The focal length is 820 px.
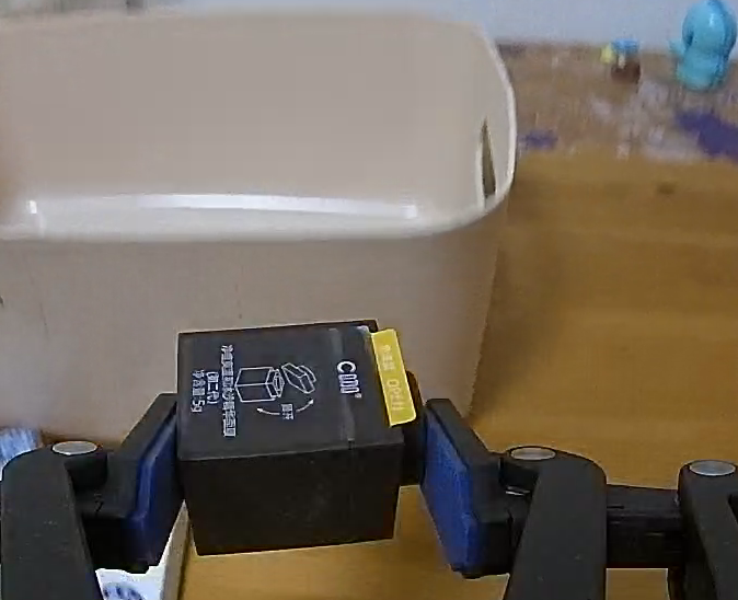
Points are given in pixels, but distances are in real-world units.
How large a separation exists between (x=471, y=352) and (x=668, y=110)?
1.207 ft

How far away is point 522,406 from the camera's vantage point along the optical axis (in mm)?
347

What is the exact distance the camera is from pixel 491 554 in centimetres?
9.8

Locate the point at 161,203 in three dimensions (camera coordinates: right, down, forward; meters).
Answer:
(-0.120, -0.055, 0.461)

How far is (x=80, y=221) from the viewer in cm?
45.6

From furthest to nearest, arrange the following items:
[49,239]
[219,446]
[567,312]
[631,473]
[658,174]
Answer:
[658,174] → [567,312] → [631,473] → [49,239] → [219,446]

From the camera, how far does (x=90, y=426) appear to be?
30.8 centimetres

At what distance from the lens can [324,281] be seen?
249 millimetres

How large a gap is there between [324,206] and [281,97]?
67mm

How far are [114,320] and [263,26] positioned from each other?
0.669 feet

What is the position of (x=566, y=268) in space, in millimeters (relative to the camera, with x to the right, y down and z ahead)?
(104, -15, 421)

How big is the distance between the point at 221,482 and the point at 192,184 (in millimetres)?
357

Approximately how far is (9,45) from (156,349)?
24.1cm

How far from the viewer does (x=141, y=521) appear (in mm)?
96

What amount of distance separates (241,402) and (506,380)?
9.72 inches

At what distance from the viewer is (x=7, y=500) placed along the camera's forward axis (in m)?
0.082

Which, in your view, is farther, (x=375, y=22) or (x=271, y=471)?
(x=375, y=22)

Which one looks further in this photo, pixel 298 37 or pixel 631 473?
pixel 298 37

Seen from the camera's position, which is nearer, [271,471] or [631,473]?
[271,471]

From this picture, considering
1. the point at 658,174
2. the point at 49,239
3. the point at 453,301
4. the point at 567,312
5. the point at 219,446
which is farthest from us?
the point at 658,174

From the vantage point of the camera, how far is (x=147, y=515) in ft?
0.323

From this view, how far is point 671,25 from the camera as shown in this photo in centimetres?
64.8

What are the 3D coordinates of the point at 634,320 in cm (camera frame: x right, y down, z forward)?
(13.1, 1.1, 38.8)
